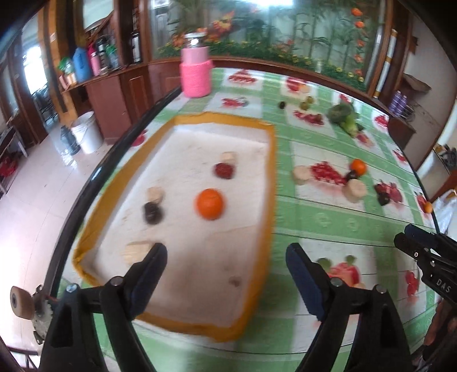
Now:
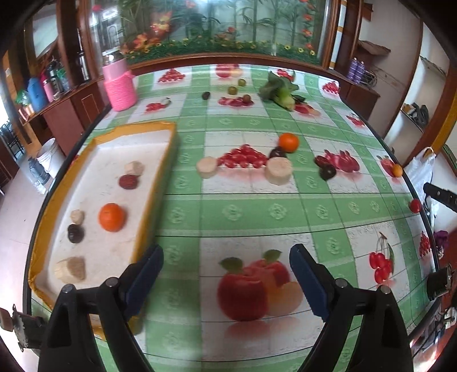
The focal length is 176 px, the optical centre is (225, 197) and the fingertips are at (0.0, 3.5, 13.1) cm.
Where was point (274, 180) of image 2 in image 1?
[351, 198]
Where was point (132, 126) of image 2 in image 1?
[223, 115]
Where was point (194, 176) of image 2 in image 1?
[288, 180]
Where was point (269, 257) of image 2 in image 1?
[349, 261]
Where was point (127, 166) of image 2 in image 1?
[224, 155]
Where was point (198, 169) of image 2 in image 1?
[295, 175]
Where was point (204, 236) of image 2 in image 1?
[303, 237]
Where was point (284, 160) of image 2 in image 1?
[360, 183]
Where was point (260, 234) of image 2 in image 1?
[343, 241]
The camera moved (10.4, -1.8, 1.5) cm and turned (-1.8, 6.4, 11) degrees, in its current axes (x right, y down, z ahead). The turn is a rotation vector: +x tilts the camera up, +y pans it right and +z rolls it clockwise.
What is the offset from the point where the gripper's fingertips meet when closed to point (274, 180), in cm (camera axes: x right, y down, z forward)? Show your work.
Same point in image 1: (351, 198)
Lens distortion: too large to triangulate
Depth by eye ≈ 23.1 cm
Right of the camera ≈ 6.6 cm
Down from the camera ≈ -2.2 cm
Offset = (right, down, depth) − fingertips = (6.6, -2.2, 23.1) − (0.0, 3.5, 13.1) = (6.6, -5.7, 10.0) cm
Between the fingers? no
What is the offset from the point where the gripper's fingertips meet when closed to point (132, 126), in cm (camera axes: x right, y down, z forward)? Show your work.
Same point in image 1: (223, 115)
Lens distortion: too large to triangulate
Depth by eye ≈ 25.0 cm
Right of the camera ≈ -15.8 cm
Down from the camera ≈ -12.0 cm
Offset = (right, down, depth) − fingertips = (-15.8, -12.0, 25.0) − (0.0, 3.5, 13.1) = (-15.8, -15.5, 11.9) cm
Between the fingers? no
